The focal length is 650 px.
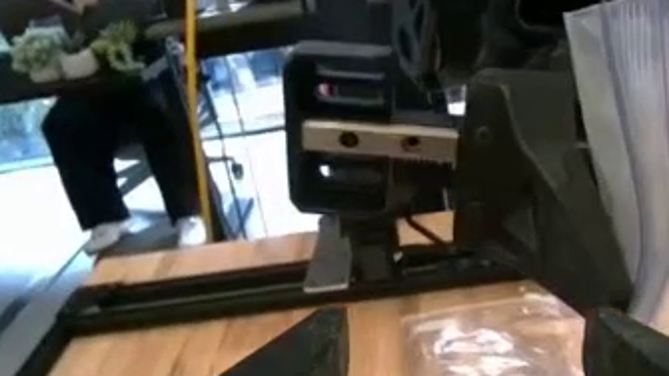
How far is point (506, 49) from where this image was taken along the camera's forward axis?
217mm

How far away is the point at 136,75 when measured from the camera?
2023mm

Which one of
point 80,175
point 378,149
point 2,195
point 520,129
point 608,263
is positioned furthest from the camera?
point 2,195

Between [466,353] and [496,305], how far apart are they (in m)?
0.080

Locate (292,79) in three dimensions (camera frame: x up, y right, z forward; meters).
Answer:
(0.033, -0.012, 0.202)

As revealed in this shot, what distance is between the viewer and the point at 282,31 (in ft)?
3.422

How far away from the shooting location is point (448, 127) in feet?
0.642

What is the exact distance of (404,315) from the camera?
68.2cm

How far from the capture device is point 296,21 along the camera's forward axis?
1.027 m

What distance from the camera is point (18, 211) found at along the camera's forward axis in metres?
3.589

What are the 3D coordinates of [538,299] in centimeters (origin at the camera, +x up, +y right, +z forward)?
(-11.6, 21.4, 65.4)

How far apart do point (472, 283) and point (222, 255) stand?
34.6 cm

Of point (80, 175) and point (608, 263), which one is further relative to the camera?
point (80, 175)

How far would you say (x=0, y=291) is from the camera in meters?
2.788

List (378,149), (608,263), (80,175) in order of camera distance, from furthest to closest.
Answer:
(80,175), (378,149), (608,263)

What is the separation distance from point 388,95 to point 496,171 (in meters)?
0.044

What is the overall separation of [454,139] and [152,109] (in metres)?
2.351

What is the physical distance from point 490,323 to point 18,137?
12.464 feet

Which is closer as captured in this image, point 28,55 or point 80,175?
point 28,55

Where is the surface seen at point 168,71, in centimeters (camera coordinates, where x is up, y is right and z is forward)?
(37.9, -53.3, 221.9)

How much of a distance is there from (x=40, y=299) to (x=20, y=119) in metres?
1.551

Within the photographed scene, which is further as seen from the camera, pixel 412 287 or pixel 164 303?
pixel 164 303

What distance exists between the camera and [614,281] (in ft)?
0.441
